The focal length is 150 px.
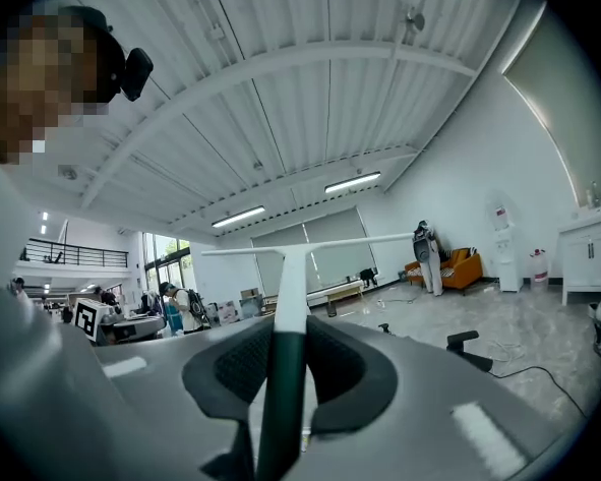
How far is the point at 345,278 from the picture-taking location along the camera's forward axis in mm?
4674

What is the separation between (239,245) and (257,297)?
1837 millimetres

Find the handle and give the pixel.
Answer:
(289, 316)

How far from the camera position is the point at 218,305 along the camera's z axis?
13.473ft

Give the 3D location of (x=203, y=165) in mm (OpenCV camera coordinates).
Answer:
(-1360, -1082, 1827)

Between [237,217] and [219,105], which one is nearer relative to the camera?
[219,105]

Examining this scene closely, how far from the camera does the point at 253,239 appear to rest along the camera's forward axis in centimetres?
500.9

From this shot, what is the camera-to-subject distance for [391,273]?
14.489ft

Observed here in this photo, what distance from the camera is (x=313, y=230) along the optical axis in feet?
16.114

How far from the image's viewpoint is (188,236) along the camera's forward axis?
3586 mm

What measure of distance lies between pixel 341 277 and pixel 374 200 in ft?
8.827

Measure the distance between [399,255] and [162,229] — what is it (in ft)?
21.192

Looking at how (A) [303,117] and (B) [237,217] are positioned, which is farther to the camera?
(B) [237,217]

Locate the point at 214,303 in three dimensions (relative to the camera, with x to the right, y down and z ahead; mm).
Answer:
(-2704, 2001, 4226)

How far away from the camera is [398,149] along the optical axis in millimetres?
2654

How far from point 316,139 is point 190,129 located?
169.6 centimetres

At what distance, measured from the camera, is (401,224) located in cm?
428.2

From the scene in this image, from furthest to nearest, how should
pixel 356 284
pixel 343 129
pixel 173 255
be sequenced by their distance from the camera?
1. pixel 173 255
2. pixel 356 284
3. pixel 343 129
